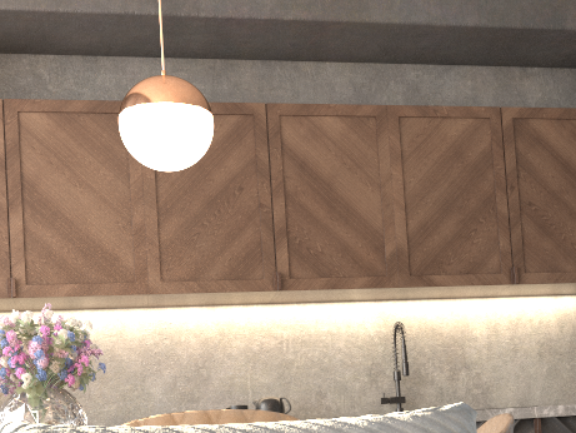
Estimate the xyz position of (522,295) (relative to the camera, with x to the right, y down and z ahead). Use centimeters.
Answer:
(119, 39, 554)

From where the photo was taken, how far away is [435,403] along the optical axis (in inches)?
211

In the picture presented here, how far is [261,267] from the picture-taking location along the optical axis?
16.6ft

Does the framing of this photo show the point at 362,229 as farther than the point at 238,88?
No

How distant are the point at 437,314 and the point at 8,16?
2.35m

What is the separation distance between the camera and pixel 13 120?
16.5 ft

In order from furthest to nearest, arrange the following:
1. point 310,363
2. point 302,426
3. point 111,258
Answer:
point 310,363 > point 111,258 > point 302,426

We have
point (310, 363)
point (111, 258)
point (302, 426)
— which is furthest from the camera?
point (310, 363)

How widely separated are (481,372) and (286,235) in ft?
4.02

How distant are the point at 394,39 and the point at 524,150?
0.81 metres

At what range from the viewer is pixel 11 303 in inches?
196

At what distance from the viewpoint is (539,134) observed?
539cm

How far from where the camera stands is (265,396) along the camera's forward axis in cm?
525

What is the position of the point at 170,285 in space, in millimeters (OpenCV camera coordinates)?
(-514, 309, 4964)

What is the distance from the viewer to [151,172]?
16.7 ft

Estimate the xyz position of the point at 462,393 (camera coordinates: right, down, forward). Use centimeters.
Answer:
(86, 87, 539)

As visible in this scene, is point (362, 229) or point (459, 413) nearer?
point (459, 413)

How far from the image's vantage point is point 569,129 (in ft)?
17.8

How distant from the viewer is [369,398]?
5316 mm

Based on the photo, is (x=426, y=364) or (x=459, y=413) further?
(x=426, y=364)

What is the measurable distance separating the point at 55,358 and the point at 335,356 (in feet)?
9.21

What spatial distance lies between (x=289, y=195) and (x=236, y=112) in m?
0.44

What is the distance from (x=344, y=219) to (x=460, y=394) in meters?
1.07
